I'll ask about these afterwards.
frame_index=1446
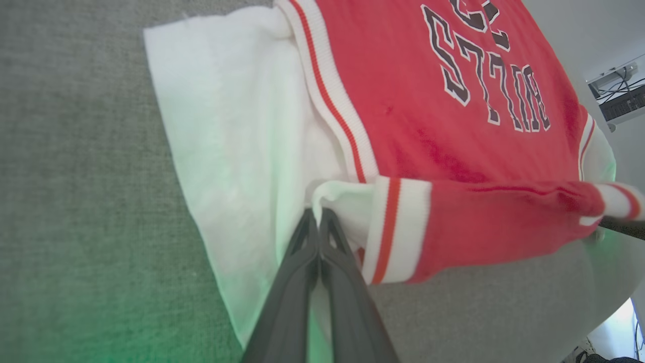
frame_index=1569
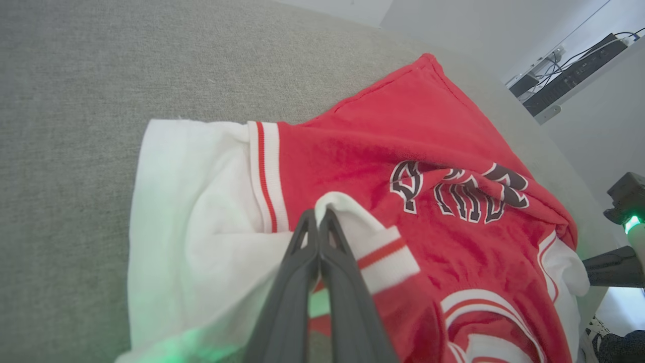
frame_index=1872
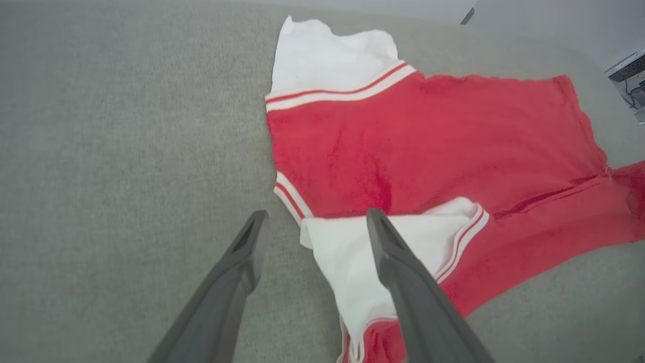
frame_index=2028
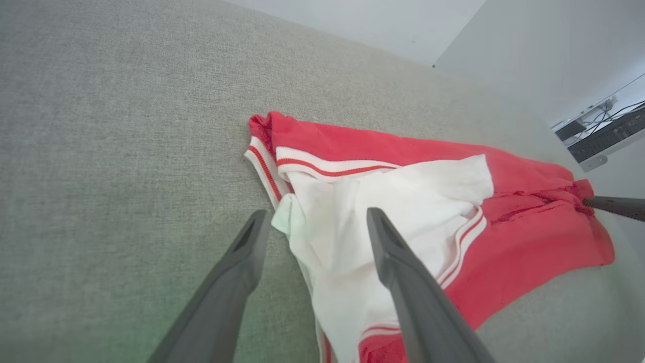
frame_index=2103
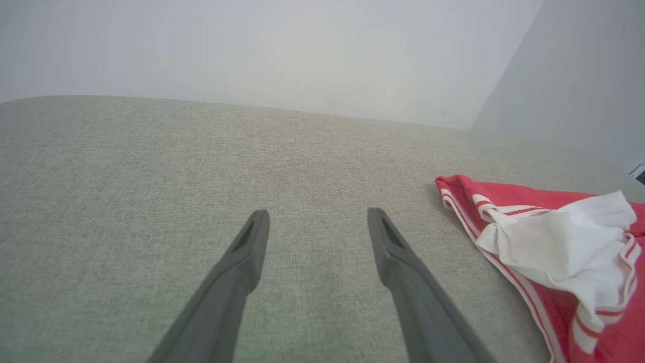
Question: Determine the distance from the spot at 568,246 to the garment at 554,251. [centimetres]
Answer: 1.1

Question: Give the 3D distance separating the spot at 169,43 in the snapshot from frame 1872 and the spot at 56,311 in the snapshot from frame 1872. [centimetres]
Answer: 23.4

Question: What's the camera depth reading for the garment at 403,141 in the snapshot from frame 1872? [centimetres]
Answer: 23.4

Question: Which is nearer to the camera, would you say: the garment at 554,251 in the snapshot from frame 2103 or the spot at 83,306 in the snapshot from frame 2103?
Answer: spot at 83,306 in the snapshot from frame 2103

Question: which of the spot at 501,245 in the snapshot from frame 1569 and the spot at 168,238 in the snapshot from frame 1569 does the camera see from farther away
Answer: spot at 501,245 in the snapshot from frame 1569

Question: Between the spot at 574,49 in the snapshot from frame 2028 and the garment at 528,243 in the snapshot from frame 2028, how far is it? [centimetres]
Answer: 93.5

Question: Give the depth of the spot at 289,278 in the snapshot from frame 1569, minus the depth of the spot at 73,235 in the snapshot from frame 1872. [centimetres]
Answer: -9.2

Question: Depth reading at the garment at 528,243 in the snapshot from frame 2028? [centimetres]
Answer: 21.5

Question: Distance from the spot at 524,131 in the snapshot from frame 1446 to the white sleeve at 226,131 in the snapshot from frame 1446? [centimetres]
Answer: 20.8

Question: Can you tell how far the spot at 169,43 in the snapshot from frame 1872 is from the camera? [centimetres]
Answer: 23.6

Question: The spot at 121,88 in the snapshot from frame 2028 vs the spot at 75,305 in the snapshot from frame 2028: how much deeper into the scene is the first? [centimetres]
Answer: 5.7

